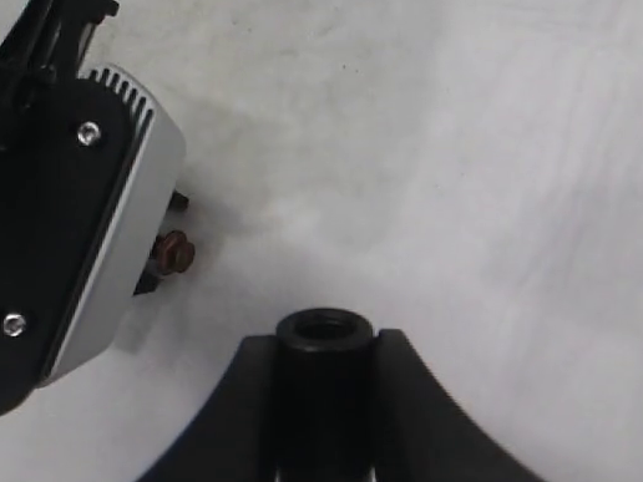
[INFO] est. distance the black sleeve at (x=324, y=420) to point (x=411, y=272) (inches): 6.2
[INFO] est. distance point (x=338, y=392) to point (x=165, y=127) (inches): 3.2
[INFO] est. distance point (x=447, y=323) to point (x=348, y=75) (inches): 4.5
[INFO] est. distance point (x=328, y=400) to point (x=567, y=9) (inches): 8.2
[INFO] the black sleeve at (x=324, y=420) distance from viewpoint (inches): 4.2
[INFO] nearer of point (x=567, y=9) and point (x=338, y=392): point (x=338, y=392)
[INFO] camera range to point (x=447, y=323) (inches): 10.0
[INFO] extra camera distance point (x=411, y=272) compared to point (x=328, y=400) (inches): 6.0
